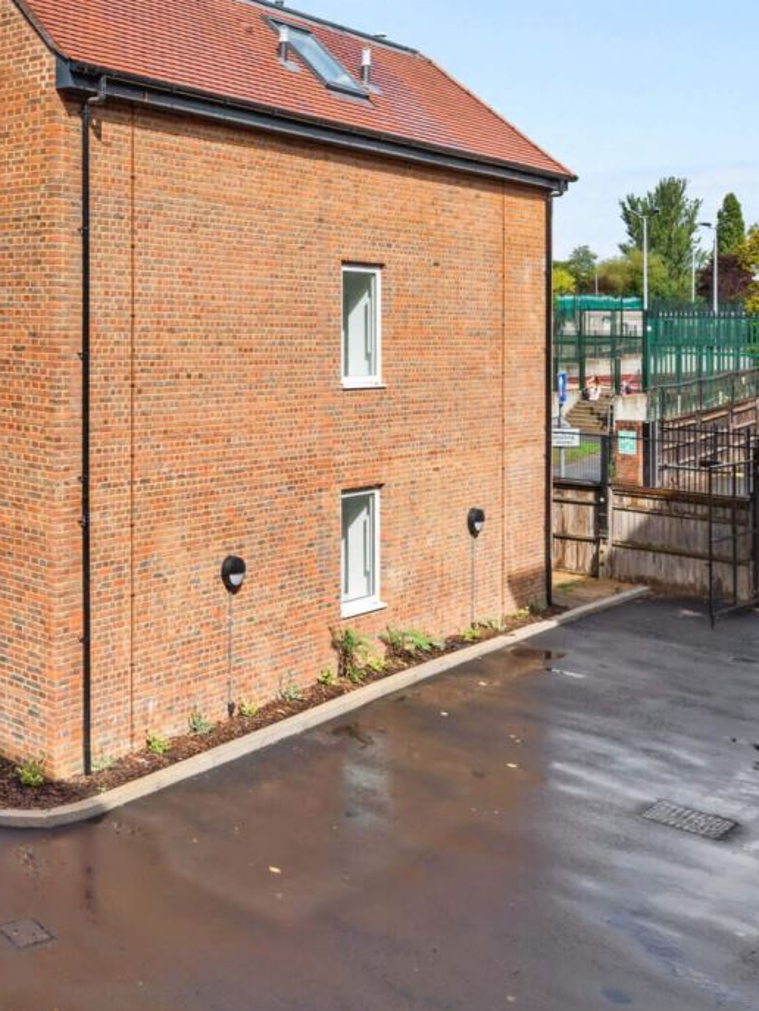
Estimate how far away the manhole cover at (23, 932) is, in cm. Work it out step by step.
Edges: (5, 939), (48, 929)
True size ~ 30.6 cm
Size in the image = sqrt((48 - 5)**2 + (939 - 929)**2) = 44 px
Focal length ~ 1150 px
Distance = focal length * true size / size in the image = 1150 * 30.6 / 44 = 799.8 cm
